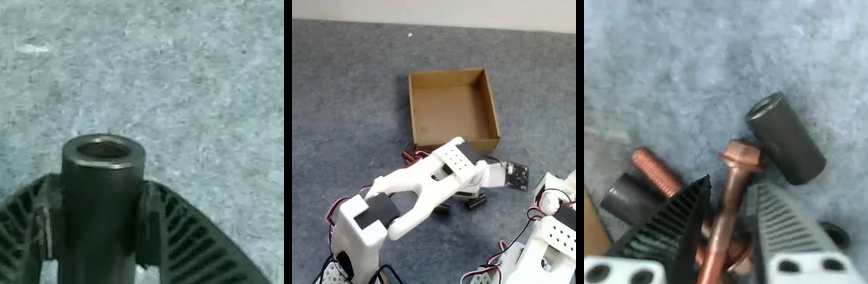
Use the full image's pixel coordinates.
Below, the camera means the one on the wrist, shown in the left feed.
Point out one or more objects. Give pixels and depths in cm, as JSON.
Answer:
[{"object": "upright sleeve", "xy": [102, 223], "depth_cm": 11.9}]

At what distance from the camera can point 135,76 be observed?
7.17 inches

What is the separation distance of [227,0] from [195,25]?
0.048 feet

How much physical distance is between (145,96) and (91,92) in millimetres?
18

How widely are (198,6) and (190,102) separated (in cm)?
3.4

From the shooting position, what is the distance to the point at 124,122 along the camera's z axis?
0.180 m

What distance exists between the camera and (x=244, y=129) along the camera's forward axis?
17.9 centimetres

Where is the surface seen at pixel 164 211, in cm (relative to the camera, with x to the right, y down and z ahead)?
(0.5, 1.5, 11.8)

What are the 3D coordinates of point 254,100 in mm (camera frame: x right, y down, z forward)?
(38, -14, 181)

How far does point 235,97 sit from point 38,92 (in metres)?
0.067

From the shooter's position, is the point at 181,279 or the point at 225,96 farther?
the point at 225,96

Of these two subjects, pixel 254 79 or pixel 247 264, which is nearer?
pixel 247 264

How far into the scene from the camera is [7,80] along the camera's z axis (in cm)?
18.3

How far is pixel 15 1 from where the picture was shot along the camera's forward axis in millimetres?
186

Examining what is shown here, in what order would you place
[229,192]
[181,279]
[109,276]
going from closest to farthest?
[181,279] < [109,276] < [229,192]

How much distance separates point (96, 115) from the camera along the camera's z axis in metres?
0.181

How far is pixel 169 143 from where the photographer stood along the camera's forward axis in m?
0.179

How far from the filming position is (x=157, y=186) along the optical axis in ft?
0.419
